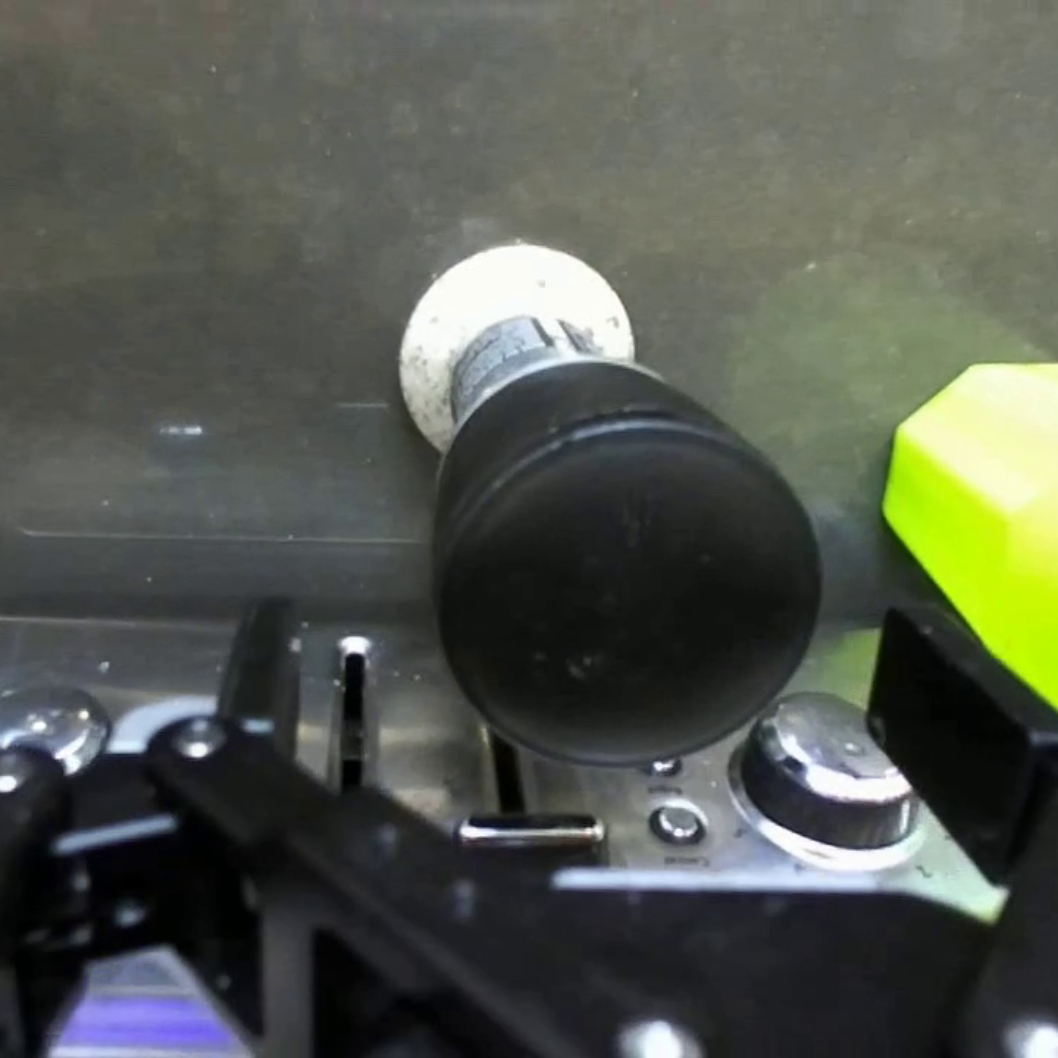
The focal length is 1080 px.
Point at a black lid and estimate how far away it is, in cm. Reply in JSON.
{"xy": [623, 545], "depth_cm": 15.1}
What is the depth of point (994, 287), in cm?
28.8
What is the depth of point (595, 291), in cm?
28.0
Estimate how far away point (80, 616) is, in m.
0.28
